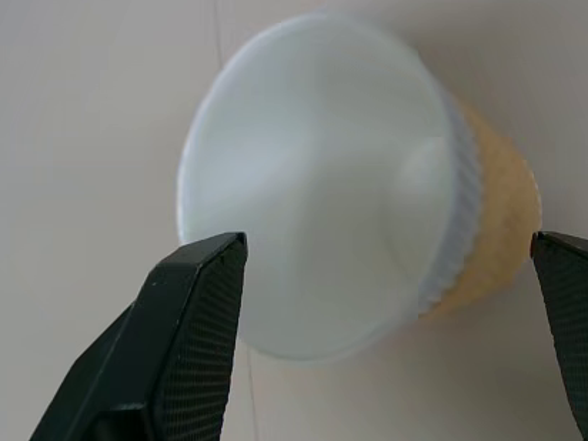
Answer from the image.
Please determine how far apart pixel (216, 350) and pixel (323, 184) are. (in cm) 8.2 cm
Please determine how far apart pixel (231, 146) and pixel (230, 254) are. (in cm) 5.1 cm
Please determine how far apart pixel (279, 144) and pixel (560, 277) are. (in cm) 7.8 cm
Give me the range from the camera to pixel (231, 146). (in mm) 140 mm
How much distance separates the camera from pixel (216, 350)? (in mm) 83 mm
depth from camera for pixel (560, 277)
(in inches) 3.7 in
